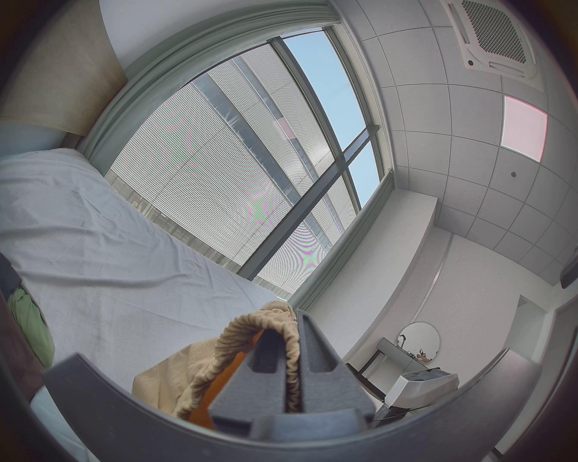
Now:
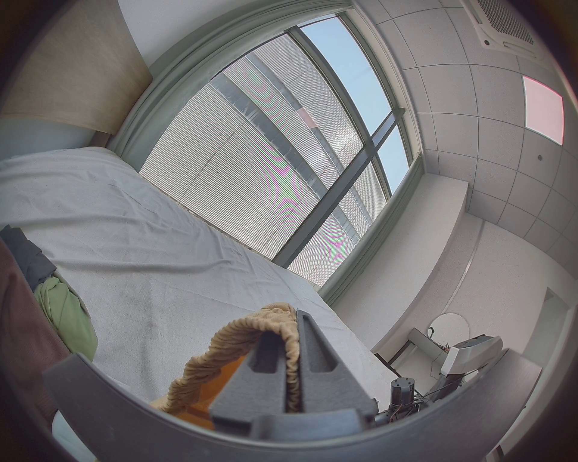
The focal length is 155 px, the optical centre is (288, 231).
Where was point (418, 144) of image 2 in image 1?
[390, 160]
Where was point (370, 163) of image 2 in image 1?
[341, 177]
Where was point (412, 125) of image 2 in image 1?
[385, 142]
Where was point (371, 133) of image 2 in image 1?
[343, 149]
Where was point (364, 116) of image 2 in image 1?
[336, 132]
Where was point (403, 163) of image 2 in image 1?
[375, 178]
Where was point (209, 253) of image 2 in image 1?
[165, 266]
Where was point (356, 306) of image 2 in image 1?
[324, 317]
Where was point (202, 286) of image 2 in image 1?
[152, 302]
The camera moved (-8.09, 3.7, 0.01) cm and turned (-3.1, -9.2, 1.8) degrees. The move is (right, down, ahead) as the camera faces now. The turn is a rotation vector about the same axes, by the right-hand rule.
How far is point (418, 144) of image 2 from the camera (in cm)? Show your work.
In image 1: (390, 160)
Lens distortion: too large to triangulate
Estimated depth ≈ 170.2 cm
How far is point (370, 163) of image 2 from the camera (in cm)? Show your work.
In image 1: (341, 177)
Lens distortion: too large to triangulate
Estimated depth ≈ 161.7 cm
